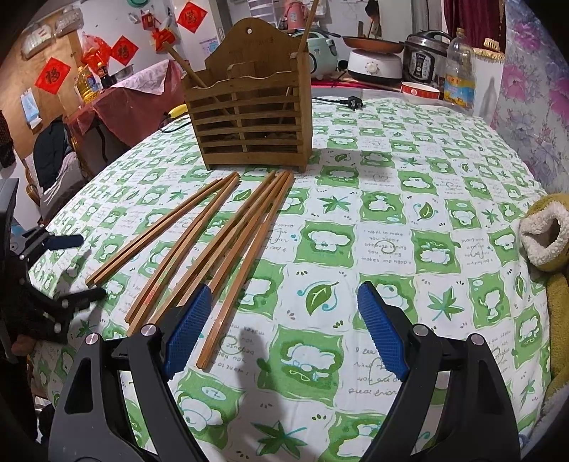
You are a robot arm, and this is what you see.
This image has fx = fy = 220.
1. Pixel (x=115, y=121) is further than pixel (x=125, y=160) by how much?
A) 65 cm B) 183 cm C) 109 cm D) 39 cm
A
2. From where the camera sits, does pixel (x=299, y=380) lie nearer than pixel (x=425, y=373)?
A) No B) Yes
A
3. Pixel (x=115, y=121) and pixel (x=299, y=380): distance?
A) 556 cm B) 173 cm C) 311 cm
B
4. please estimate depth for pixel (x=387, y=263)
A) 28 cm B) 15 cm
B
5. What's the distance to pixel (x=391, y=365) from the camera position?
A) 24 cm B) 12 cm C) 3 cm D) 6 cm
D
6. Distance of pixel (x=218, y=69) from the lens?
A) 11 cm B) 103 cm C) 23 cm D) 48 cm
C
